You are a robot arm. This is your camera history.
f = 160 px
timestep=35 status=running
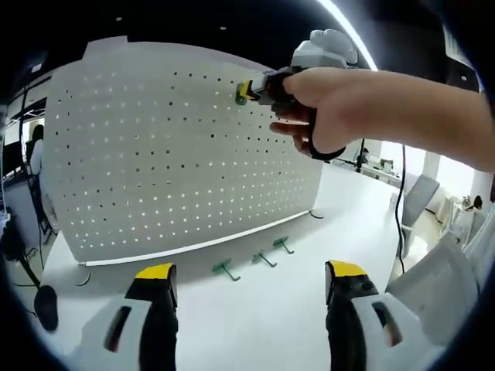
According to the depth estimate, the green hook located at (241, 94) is 0.26 metres from the camera.
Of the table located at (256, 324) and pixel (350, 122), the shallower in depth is pixel (350, 122).
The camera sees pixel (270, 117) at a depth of 0.32 metres.
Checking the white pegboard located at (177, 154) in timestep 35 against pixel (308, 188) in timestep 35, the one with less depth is the white pegboard located at (177, 154) in timestep 35.
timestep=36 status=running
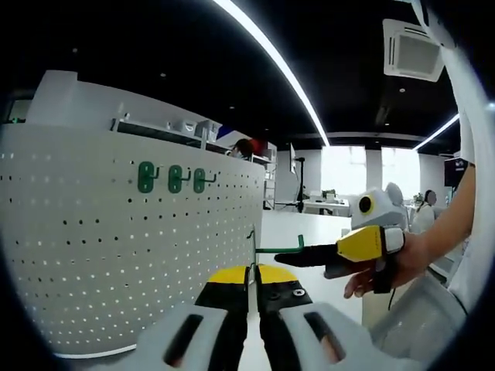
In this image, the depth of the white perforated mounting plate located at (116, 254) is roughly 0.16 metres.
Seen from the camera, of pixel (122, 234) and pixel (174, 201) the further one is pixel (174, 201).
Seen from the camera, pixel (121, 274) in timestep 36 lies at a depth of 0.16 metres.
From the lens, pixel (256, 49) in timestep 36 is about 1.64 metres away.
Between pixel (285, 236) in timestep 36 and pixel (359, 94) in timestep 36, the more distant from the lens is pixel (359, 94) in timestep 36.
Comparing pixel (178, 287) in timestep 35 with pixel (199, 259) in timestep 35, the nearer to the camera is pixel (178, 287) in timestep 35.
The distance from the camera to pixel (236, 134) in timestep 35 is 0.29 metres.
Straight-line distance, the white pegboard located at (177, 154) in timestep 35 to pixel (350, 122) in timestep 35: 0.24 metres.
